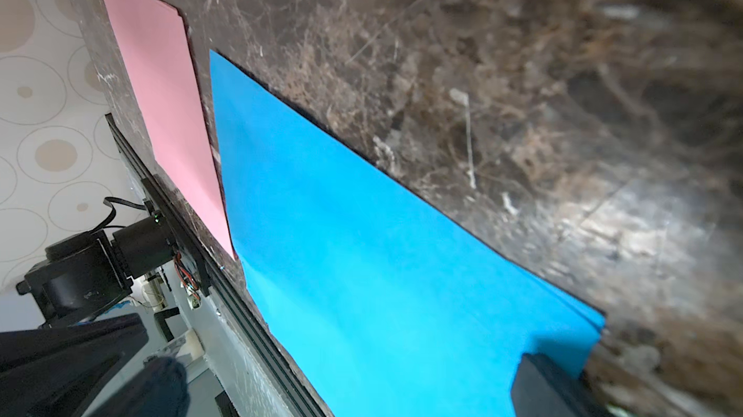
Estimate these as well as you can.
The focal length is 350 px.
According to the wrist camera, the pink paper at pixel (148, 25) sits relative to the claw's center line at 0.065 metres up.
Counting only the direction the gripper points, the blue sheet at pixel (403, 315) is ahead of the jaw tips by 0.034 metres.
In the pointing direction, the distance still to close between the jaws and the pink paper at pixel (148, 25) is 0.199 metres.
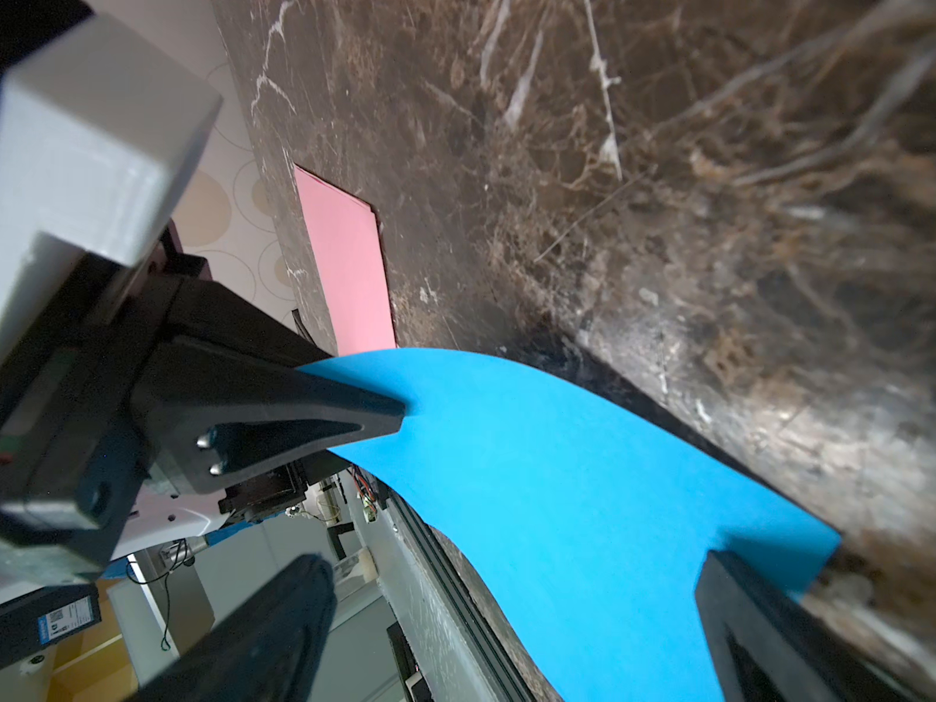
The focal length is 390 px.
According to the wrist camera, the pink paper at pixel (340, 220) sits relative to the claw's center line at 0.041 metres up.
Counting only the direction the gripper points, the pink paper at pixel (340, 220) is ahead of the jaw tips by 0.217 metres.
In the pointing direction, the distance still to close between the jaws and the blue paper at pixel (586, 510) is 0.030 metres.
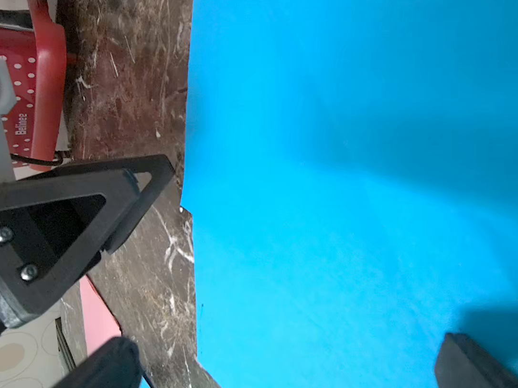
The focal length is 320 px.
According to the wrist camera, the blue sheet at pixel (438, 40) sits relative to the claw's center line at 0.077 metres up.
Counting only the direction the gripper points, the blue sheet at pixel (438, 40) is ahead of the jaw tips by 0.036 metres.
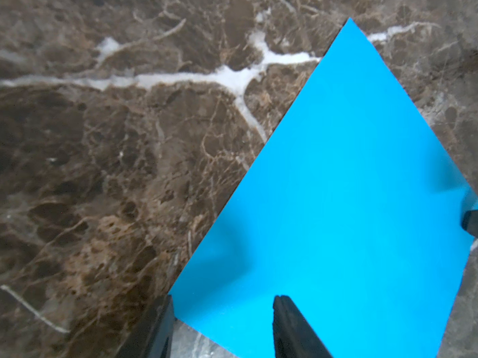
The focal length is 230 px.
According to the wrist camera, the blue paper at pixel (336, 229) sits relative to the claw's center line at 0.002 metres up.
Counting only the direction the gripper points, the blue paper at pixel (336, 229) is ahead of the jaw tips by 0.044 metres.
